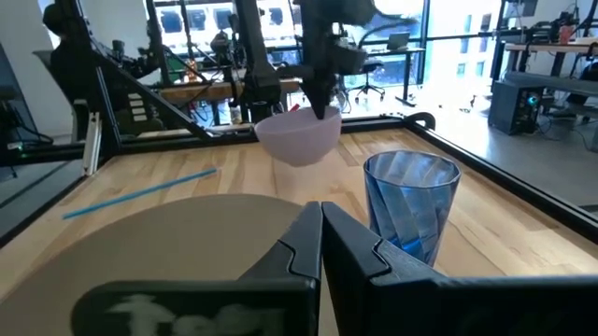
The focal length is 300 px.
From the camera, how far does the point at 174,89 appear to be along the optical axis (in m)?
1.694

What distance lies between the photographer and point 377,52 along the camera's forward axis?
3785 millimetres

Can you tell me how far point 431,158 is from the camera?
0.312 metres

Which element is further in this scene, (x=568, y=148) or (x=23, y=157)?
(x=568, y=148)

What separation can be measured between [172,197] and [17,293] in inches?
8.79

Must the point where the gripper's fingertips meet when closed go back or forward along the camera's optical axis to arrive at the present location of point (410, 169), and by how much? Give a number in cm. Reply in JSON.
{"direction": "forward", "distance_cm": 20.8}

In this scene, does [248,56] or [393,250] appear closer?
[393,250]

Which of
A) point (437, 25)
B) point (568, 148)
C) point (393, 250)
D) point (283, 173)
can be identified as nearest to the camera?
point (393, 250)

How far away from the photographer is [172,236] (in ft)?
1.331

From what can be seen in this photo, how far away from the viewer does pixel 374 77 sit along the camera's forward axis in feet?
13.934

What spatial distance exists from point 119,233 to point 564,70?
4.062 metres

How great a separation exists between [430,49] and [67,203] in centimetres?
456.6

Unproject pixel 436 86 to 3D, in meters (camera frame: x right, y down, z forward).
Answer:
(1.981, -1.132, 4.300)

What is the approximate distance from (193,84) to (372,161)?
5.460 ft

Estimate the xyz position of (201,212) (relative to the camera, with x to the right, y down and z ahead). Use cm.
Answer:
(-14.4, 7.0, 45.9)

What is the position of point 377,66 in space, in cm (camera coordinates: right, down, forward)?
(101.9, -126.8, 387.7)

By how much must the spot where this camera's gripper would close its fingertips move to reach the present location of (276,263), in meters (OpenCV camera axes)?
(-0.015, 0.002, -0.045)

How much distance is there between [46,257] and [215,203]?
8.70 inches

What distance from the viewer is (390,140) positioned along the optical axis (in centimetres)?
69.0

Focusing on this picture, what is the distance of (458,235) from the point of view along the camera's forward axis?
0.370 metres

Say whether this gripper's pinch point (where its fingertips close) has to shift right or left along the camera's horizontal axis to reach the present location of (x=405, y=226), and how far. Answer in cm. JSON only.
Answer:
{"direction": "right", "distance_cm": 8.6}

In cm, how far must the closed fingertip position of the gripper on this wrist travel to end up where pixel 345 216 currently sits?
1.8

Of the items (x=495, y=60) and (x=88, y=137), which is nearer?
(x=88, y=137)

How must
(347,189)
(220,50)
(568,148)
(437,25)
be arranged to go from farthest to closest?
(437,25), (568,148), (220,50), (347,189)

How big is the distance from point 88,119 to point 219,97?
100.4cm

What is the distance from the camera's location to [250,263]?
35.1cm

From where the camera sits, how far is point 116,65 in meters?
0.651
